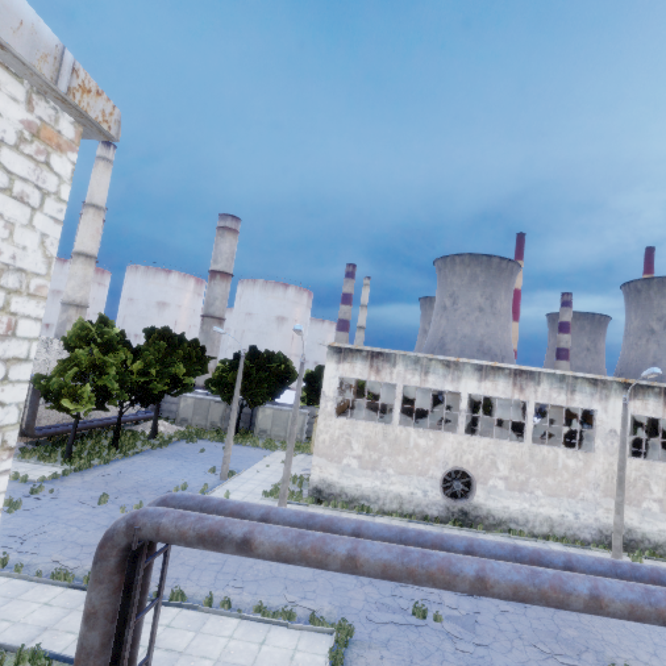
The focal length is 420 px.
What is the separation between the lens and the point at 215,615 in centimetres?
1413

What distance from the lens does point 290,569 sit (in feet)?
58.2

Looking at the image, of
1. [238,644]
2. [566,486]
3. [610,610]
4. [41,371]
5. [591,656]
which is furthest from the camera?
[41,371]

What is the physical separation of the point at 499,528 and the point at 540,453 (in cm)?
514

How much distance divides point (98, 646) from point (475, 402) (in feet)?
159

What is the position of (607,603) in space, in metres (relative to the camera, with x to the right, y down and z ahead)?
(4.54, 4.46, 6.72)

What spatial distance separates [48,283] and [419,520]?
25.0 meters

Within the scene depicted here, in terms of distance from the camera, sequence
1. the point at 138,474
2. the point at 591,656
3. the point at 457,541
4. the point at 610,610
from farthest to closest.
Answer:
the point at 138,474
the point at 591,656
the point at 457,541
the point at 610,610

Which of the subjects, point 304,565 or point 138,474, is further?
point 138,474

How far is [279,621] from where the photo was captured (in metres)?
13.9

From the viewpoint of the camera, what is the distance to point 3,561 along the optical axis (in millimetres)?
15745

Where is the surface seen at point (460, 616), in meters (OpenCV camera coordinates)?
(4.66, 10.29, 15.15)

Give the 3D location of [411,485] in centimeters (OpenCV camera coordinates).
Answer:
(493, 939, 2586)

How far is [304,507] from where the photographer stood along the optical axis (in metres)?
25.7

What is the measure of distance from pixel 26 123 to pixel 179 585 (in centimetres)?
1593

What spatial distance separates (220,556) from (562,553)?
14707mm

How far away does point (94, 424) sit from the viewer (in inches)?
1486

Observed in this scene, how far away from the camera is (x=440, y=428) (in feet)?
143

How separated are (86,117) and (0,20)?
4.23 ft

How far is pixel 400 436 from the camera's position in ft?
86.1

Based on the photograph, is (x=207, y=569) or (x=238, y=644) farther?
(x=207, y=569)

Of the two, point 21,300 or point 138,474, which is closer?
point 21,300

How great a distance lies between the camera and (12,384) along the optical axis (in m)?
5.09
